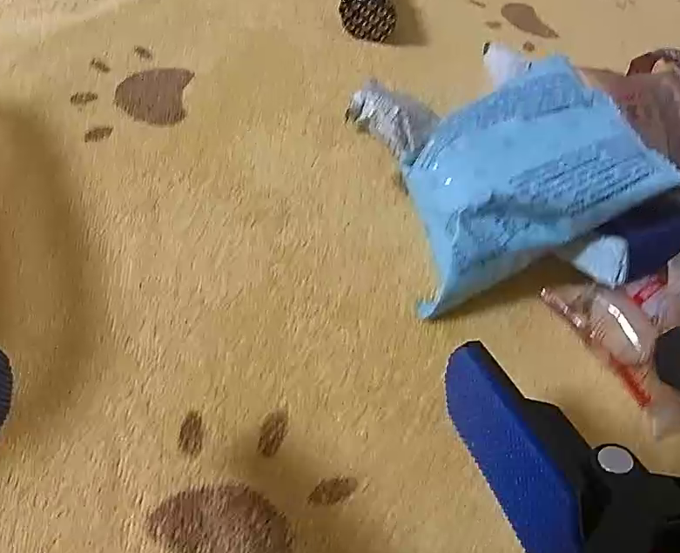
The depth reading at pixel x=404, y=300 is 19.0 cm.
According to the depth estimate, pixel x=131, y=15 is 25.6 cm from the camera.
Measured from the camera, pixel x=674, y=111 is 19.6 cm away.
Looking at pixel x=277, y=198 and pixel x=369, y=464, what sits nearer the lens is pixel x=369, y=464.
